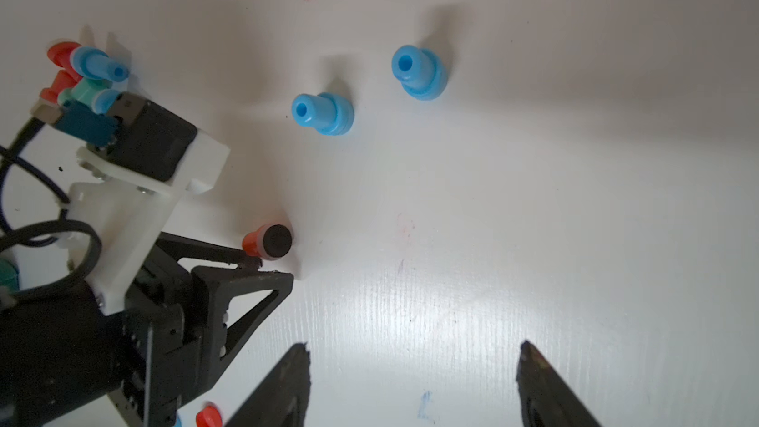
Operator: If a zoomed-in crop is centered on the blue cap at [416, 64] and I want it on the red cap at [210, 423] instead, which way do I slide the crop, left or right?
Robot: left
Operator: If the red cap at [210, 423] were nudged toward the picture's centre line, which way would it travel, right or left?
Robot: right
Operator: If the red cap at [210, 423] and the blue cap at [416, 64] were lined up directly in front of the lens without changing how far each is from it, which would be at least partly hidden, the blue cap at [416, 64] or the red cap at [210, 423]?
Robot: the red cap
